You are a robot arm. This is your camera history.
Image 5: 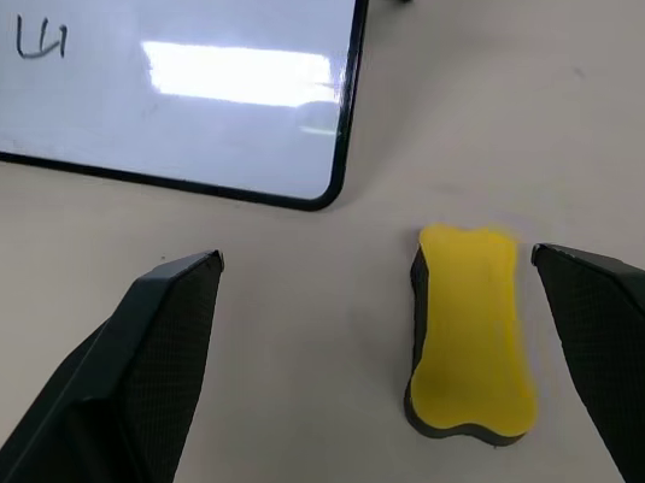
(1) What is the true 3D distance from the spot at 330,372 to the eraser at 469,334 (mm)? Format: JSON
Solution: {"estimate_mm": 46}
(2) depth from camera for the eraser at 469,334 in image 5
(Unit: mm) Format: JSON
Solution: {"estimate_mm": 148}
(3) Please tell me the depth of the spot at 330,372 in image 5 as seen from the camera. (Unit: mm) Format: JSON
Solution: {"estimate_mm": 156}
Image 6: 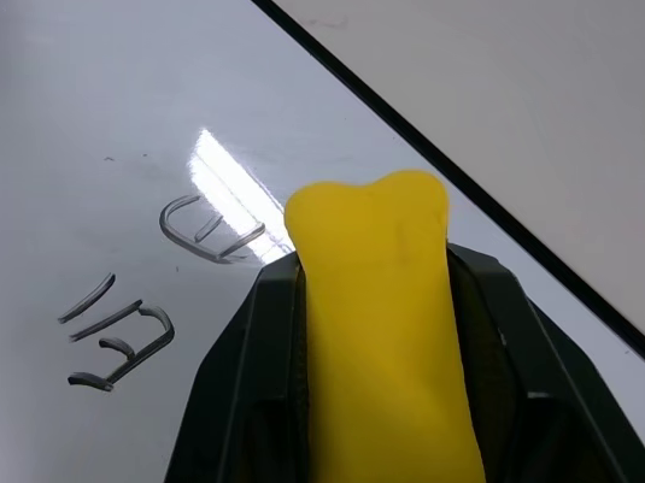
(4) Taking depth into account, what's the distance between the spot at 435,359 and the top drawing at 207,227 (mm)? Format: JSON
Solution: {"estimate_mm": 78}
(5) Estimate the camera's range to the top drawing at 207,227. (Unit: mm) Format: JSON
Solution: {"estimate_mm": 134}
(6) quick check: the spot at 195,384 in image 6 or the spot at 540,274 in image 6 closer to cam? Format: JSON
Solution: {"estimate": "spot at 195,384 in image 6"}
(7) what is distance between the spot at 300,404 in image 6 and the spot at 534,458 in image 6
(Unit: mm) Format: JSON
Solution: {"estimate_mm": 32}
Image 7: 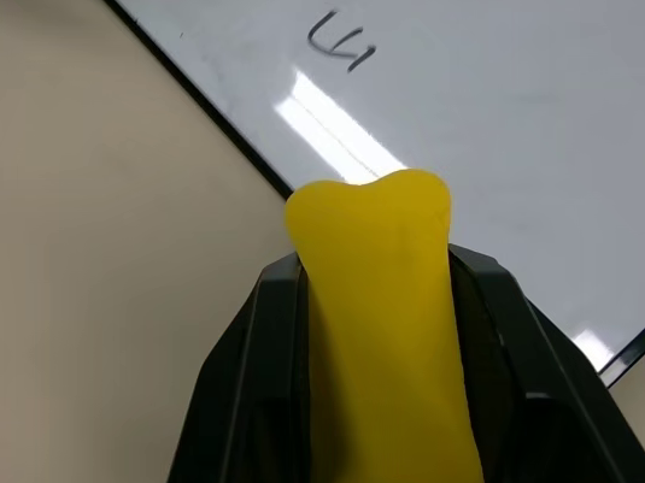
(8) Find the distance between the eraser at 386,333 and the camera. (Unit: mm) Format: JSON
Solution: {"estimate_mm": 81}
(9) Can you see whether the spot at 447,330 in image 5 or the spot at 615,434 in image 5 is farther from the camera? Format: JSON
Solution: {"estimate": "spot at 447,330 in image 5"}
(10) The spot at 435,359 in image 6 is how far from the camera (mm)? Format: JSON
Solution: {"estimate_mm": 80}
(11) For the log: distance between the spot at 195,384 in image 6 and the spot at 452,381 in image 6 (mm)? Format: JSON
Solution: {"estimate_mm": 41}
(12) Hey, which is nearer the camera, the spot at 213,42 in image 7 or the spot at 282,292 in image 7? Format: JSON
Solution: {"estimate": "spot at 282,292 in image 7"}
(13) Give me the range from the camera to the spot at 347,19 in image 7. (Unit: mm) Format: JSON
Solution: {"estimate_mm": 170}
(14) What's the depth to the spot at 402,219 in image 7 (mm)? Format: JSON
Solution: {"estimate_mm": 88}
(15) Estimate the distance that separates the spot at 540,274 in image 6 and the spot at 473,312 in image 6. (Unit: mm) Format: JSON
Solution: {"estimate_mm": 59}
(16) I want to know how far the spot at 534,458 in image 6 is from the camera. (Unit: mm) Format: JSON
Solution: {"estimate_mm": 64}
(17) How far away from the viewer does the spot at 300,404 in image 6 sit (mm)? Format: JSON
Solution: {"estimate_mm": 65}
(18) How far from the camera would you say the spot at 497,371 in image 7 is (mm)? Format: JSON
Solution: {"estimate_mm": 65}
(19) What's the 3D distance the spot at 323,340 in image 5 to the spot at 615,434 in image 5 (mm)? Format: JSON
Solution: {"estimate_mm": 96}
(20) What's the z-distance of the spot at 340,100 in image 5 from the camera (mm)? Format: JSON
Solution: {"estimate_mm": 172}
